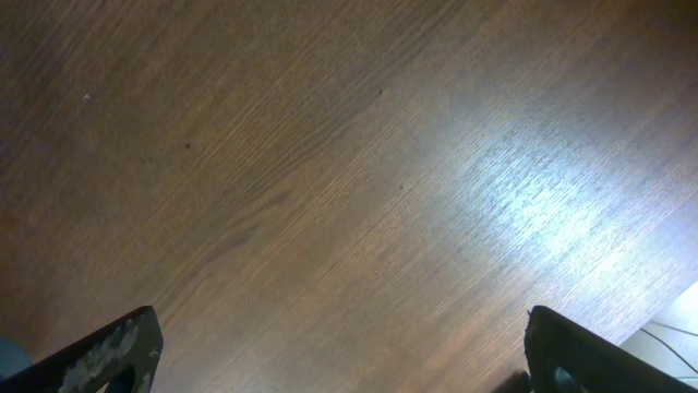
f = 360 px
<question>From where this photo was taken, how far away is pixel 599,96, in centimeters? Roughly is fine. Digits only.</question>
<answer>30</answer>
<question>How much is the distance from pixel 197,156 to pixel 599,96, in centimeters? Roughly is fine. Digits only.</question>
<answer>34</answer>
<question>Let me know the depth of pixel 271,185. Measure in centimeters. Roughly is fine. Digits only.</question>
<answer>29</answer>
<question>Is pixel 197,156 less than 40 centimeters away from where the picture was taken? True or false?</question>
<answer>True.</answer>
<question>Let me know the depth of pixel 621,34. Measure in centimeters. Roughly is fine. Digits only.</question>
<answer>29</answer>
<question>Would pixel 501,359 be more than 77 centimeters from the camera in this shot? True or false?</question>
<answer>False.</answer>
